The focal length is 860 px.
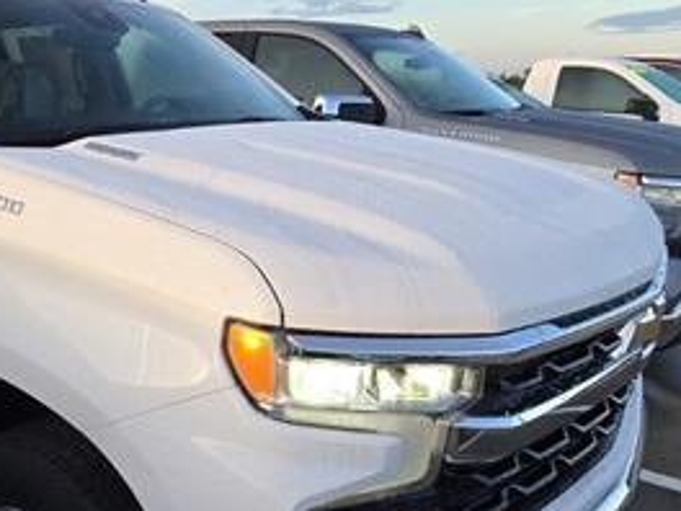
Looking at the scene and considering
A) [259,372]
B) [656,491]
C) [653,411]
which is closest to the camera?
[259,372]

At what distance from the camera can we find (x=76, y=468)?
1.79 m

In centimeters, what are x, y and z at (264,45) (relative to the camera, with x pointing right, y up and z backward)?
(-60, 157, -661)

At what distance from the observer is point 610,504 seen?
91.4 inches

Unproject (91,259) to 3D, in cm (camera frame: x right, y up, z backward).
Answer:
(-52, -1, -174)

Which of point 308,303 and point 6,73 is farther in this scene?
point 6,73

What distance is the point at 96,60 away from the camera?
2.93 metres

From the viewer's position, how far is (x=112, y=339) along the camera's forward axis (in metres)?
1.68

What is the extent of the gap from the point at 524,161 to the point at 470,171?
338mm

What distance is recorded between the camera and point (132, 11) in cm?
342

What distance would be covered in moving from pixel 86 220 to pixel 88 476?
1.81 ft

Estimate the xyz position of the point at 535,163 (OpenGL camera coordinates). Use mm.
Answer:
(542, 257, -2654)

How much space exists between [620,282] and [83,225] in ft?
4.08

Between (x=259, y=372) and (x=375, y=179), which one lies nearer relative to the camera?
(x=259, y=372)

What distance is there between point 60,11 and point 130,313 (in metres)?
1.80

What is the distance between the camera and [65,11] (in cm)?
307

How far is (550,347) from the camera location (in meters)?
1.80

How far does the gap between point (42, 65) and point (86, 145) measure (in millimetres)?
657

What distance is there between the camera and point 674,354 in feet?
20.0

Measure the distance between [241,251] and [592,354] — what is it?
914mm

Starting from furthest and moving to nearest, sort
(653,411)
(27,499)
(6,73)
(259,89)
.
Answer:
1. (653,411)
2. (259,89)
3. (6,73)
4. (27,499)

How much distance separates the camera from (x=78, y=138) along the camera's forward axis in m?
2.37
